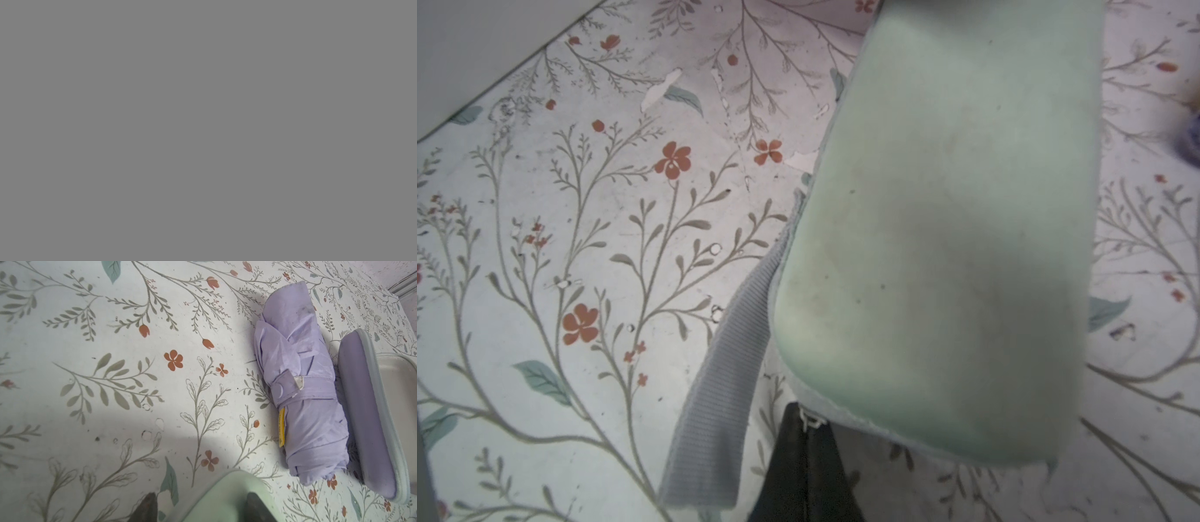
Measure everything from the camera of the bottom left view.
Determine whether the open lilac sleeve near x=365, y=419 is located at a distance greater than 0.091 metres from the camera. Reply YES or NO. YES.
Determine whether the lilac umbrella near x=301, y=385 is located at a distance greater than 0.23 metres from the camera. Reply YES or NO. NO.
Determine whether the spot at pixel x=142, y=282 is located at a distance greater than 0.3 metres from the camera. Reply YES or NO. NO.
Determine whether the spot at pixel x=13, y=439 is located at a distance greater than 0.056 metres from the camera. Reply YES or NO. YES.
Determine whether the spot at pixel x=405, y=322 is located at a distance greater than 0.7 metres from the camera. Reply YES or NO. NO.
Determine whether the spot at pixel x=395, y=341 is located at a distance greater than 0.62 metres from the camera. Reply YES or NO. NO.
